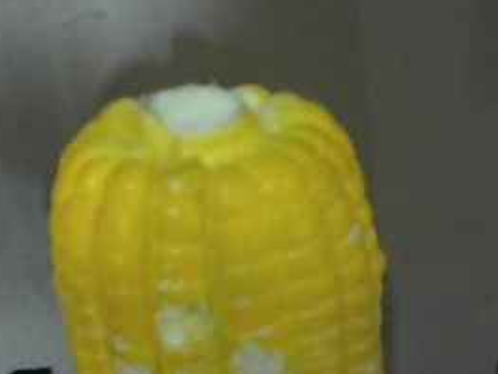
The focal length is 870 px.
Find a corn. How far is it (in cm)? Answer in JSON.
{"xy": [217, 254], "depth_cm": 11.6}
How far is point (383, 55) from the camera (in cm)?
15.5
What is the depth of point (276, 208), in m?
0.12
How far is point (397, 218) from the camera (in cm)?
16.5
